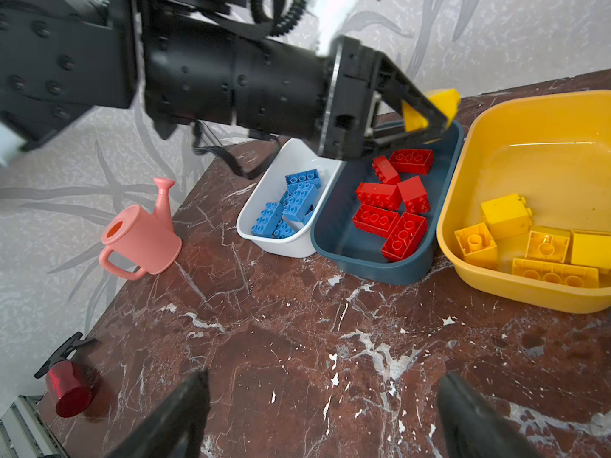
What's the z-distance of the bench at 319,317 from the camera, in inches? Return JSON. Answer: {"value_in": 15}
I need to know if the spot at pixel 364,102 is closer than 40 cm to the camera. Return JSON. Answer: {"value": true}
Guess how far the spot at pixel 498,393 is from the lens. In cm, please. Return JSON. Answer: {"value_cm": 26}
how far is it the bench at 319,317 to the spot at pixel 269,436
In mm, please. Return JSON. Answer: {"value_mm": 136}
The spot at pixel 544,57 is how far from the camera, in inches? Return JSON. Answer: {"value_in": 17}
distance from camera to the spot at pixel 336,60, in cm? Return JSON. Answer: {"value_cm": 17}
